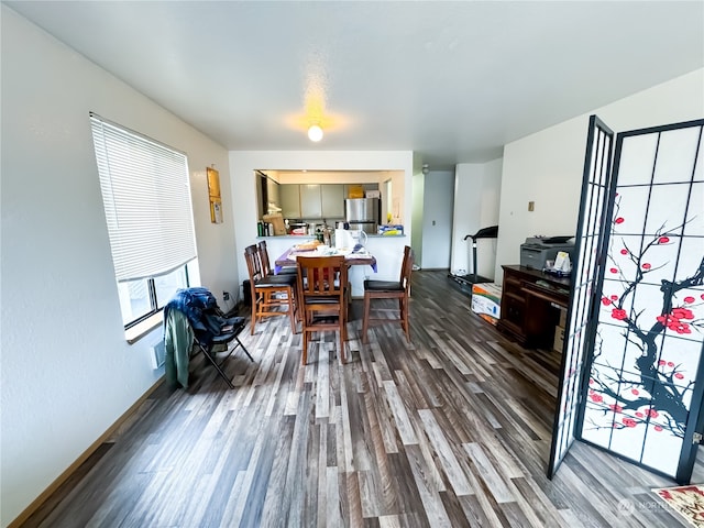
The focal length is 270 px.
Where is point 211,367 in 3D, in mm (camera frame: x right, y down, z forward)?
(-1319, 978, 2520)

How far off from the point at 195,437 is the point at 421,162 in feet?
16.4

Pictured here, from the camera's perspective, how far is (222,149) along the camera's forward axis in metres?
3.86

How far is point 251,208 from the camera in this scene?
4.24 m

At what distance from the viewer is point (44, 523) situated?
4.06 feet

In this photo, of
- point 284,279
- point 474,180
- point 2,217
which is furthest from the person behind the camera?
point 474,180

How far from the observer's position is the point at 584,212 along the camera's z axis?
1243mm

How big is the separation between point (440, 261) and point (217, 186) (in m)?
5.05

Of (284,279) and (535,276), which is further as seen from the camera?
(284,279)

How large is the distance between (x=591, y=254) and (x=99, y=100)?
10.2 feet

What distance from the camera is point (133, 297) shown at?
230 centimetres

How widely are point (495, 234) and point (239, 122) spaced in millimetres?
4248

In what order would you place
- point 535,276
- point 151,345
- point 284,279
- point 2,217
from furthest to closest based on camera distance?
1. point 284,279
2. point 535,276
3. point 151,345
4. point 2,217

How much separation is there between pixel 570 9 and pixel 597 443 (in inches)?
92.8

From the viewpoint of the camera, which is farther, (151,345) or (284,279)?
(284,279)

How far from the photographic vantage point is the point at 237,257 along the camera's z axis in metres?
4.35

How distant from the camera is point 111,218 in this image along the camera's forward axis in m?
1.83

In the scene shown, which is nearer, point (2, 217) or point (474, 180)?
point (2, 217)

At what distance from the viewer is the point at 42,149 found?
1386 mm

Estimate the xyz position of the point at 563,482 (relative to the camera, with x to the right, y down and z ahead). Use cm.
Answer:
(111, 115, 141)

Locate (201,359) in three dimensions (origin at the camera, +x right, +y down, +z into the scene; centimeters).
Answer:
(-150, 95, 268)

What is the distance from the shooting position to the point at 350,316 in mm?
3723

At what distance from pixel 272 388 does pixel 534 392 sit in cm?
209
